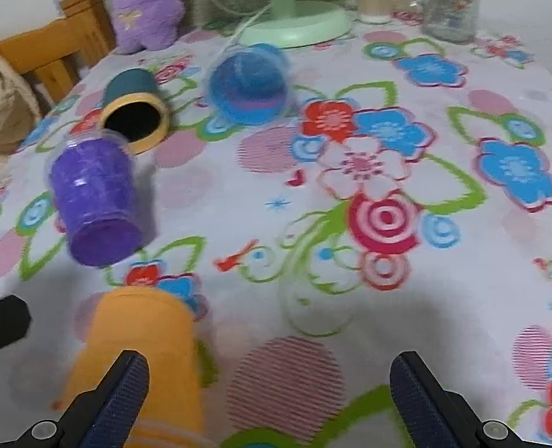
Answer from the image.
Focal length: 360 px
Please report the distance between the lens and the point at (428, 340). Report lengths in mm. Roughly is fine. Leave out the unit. 173
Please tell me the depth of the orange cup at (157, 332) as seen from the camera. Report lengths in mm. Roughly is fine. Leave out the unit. 158
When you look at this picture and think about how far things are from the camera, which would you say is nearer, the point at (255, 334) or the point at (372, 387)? point at (372, 387)
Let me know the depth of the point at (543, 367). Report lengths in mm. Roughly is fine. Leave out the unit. 147
